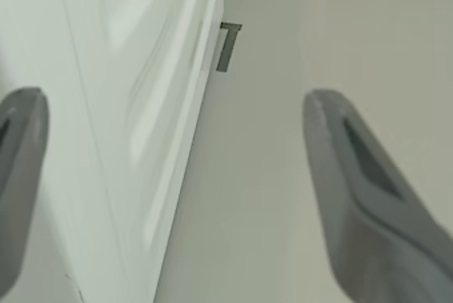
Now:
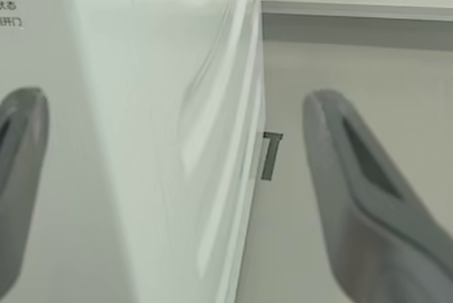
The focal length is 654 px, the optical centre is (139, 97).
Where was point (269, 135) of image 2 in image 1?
[227, 26]
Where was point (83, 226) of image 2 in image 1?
out of view
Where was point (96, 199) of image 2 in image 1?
out of view
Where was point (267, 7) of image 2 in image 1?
out of view
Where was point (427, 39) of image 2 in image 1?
out of view
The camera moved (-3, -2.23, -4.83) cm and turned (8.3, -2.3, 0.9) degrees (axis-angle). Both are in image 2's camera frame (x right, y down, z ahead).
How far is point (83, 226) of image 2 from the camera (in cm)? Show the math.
Same point in image 1: out of view, so can't triangulate
Depth ~ 30.0 cm
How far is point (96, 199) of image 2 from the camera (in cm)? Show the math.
Same point in image 1: out of view, so can't triangulate
Depth ~ 28.6 cm
